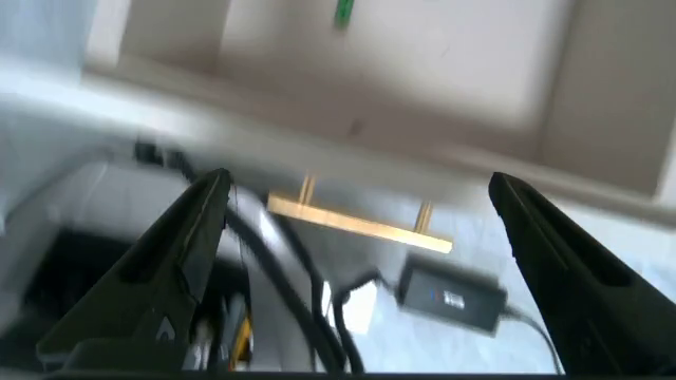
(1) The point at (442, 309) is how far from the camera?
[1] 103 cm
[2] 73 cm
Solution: [2]
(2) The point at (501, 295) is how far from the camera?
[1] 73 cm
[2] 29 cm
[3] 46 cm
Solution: [1]
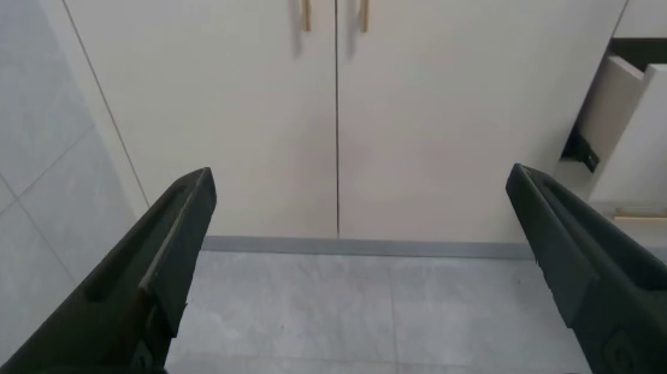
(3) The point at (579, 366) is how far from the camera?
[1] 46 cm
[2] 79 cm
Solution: [2]
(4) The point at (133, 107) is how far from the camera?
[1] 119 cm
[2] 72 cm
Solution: [2]
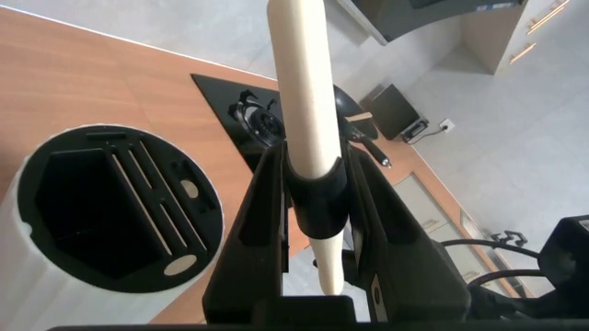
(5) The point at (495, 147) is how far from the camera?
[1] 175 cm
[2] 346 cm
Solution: [1]
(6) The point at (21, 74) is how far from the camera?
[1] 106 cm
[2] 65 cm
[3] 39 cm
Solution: [3]
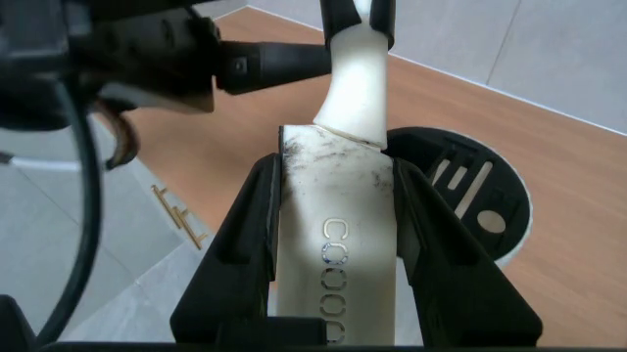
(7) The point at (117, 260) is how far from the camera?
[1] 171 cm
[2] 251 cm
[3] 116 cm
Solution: [3]
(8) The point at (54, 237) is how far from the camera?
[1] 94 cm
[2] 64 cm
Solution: [1]
